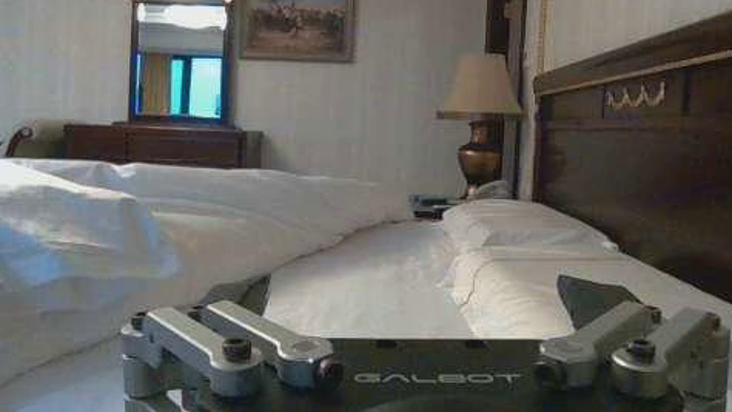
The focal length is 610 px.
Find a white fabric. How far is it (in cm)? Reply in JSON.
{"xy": [475, 224], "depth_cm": 180.7}
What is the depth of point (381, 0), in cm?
422.9
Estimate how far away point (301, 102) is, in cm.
424.6
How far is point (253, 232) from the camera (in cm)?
142.6
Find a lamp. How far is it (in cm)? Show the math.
Pixel: (481, 97)
Edge pixels: (461, 59), (499, 170)
Apparent span = sqrt((499 - 461)^2 + (170 - 59)^2) = 117 px
Real span: about 57.3 cm
Distance from the camera = focal length * real span / apparent span = 610 * 57.3 / 117 = 298.7 cm
